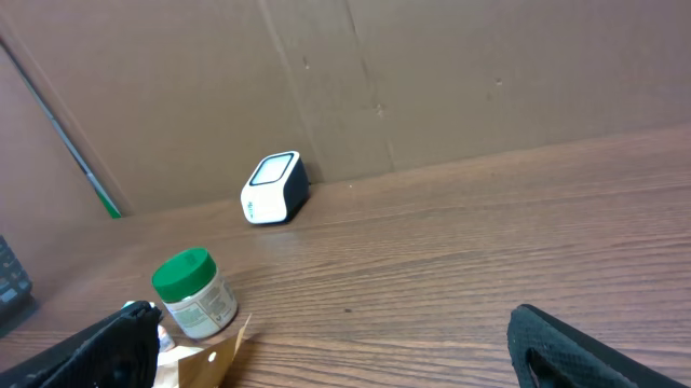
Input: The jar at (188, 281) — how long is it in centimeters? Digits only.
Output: 9.9
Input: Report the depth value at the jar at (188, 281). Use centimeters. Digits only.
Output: 36.6
